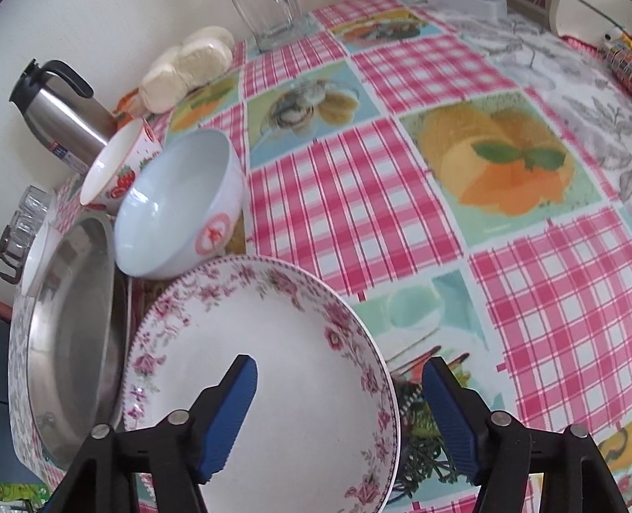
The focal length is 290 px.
What's the depth to the point at (214, 72)? Roughly is fine. Answer in a sentence.
Answer:
Relative to the camera, the point at (214, 72) sits at a depth of 343 millimeters.
What's the depth to the point at (114, 186)? Roughly is fine. Answer in a sentence.
Answer:
Relative to the camera, the point at (114, 186) sits at a depth of 225 millimeters.
What's the depth to the point at (436, 93)? Roughly is fine. Answer in a sentence.
Answer:
Relative to the camera, the point at (436, 93) sits at a depth of 198 millimeters.
What's the depth to the point at (526, 132)? Roughly is fine. Answer in a sentence.
Answer:
Relative to the camera, the point at (526, 132) sits at a depth of 157 millimeters.
What's the depth to the point at (250, 179)? Roughly is fine. Answer in a sentence.
Answer:
Relative to the camera, the point at (250, 179) sits at a depth of 226 millimeters.
What's the depth to the point at (553, 359)? Roughly is fine. Answer in a sentence.
Answer:
Relative to the camera, the point at (553, 359) sits at a depth of 104 millimeters.
The point at (256, 210) — depth? Roughly is fine. Tell me briefly.
Answer:
The point at (256, 210) sits 210 millimeters from the camera.
